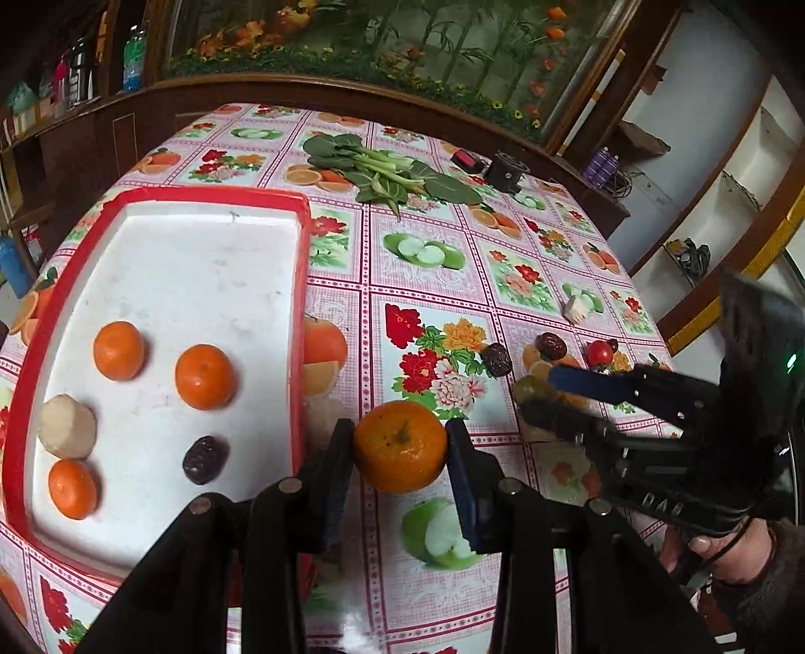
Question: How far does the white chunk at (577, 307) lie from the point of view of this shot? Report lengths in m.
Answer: 0.303

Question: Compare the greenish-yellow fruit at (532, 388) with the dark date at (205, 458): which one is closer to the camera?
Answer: dark date

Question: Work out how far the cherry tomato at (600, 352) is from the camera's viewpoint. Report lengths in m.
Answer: 0.276

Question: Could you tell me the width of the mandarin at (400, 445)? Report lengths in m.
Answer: 0.032

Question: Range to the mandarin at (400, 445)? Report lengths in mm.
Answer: 99

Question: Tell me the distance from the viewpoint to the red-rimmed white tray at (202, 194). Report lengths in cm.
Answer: 21.5

